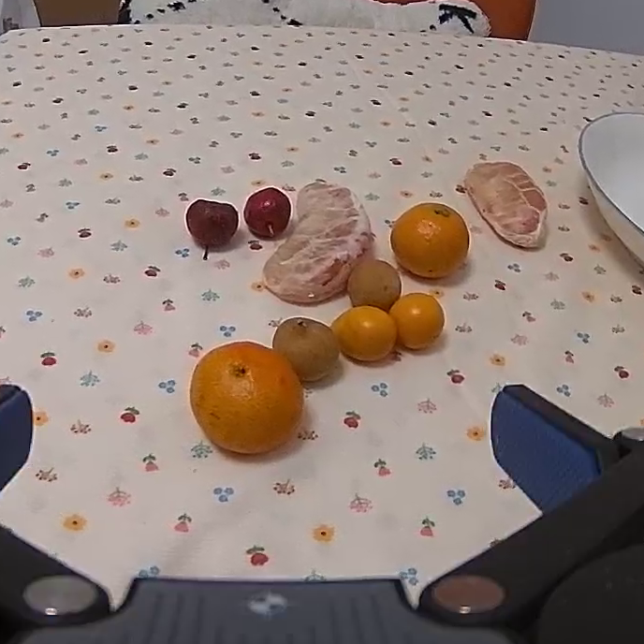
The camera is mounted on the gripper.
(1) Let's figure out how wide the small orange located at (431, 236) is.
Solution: 39 mm.
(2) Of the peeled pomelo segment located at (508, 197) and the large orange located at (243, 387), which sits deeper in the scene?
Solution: The peeled pomelo segment.
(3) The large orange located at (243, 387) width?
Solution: 41 mm.
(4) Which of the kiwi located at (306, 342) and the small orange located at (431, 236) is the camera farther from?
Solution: The small orange.
